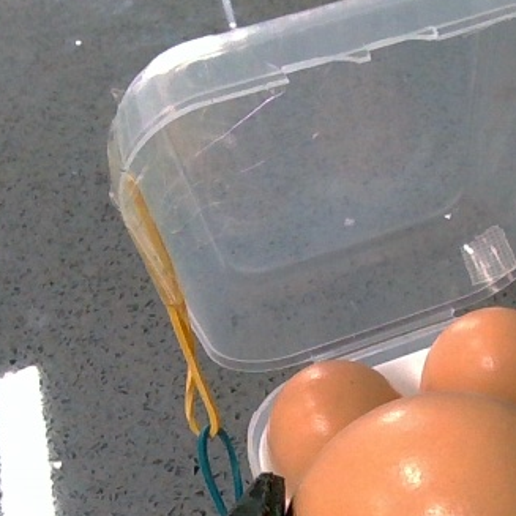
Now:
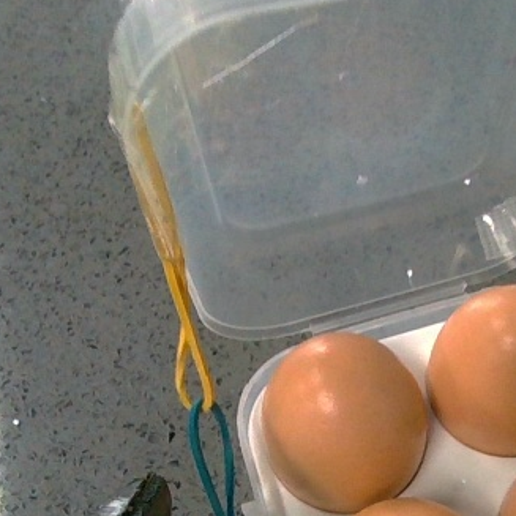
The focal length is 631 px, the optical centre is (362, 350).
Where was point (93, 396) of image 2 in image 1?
[126, 437]
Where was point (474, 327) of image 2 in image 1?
[455, 349]
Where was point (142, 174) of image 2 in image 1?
[141, 239]
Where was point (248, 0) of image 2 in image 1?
[212, 92]
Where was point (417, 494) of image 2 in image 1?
hidden
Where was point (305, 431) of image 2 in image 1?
[303, 453]
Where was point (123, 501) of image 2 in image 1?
on the gripper
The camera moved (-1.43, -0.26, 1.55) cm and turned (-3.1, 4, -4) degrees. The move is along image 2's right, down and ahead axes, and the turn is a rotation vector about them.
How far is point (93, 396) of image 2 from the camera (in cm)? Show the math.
Same point in image 1: (126, 437)
Lens distortion: small
With the camera's turn undone = (126, 437) rotated by (3.1, -4, 4) degrees = (71, 386)
Shift in x = 71 − 93 = -22 px
Pixels from centre = 71 − 362 = -291 px
Depth = (focal length × move right − pixels from centre × move ahead) ÷ shift = (631 × (-1.43) − (-291) × 1.55) ÷ (-22) = (-902.33 − (-451.05)) ÷ (-22) = -451.28 ÷ (-22) = 20.5 cm
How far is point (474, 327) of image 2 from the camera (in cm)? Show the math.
Same point in image 1: (455, 349)
Lens distortion: small
With the camera's turn undone = (455, 349) rotated by (3.1, -4, 4) degrees = (412, 320)
Shift in x = 412 − 474 = -62 px
Pixels from centre = 412 − 362 = 50 px
Depth = (focal length × move right − pixels from centre × move ahead) ÷ shift = (631 × (-1.43) − 50 × 1.55) ÷ (-62) = (-902.33 − 77.5) ÷ (-62) = -979.83 ÷ (-62) = 15.8 cm
